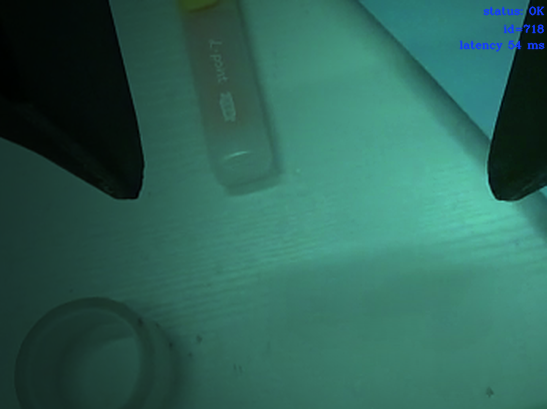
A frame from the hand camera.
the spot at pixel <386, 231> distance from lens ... 22.3 centimetres
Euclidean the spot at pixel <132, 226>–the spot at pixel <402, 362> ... 11.5 centimetres
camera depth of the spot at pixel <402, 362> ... 20.5 centimetres
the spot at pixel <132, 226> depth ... 24.3 centimetres
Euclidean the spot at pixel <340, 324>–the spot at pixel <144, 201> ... 9.1 centimetres
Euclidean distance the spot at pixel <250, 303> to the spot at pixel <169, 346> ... 3.3 centimetres
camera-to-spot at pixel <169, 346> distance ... 22.1 centimetres
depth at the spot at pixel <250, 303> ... 22.2 centimetres
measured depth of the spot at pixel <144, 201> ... 24.5 centimetres
